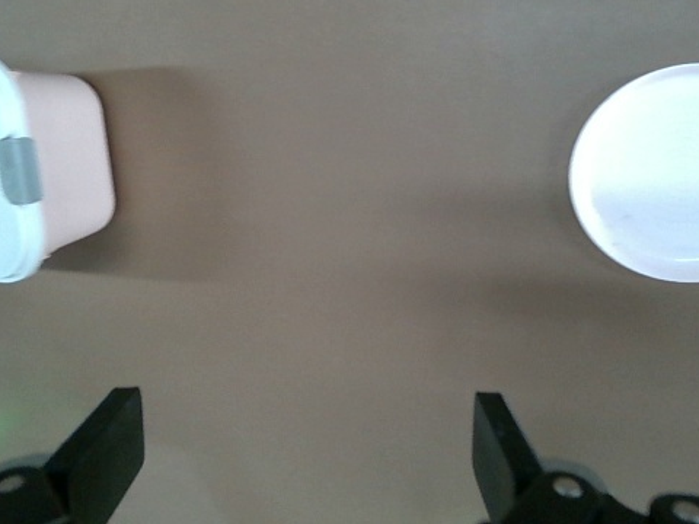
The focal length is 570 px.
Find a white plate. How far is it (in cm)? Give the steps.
Position in the image: (690, 165)
Opposite edges: (690, 64), (690, 281)
Apparent span = 281 − 64 = 217 px
Real span ≈ 18.3 cm
Distance from the camera = focal length × real span ÷ apparent span = 570 × 18.3 ÷ 217 = 48.1 cm
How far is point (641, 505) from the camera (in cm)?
54.7
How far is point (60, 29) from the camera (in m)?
0.686
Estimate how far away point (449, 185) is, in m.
0.555
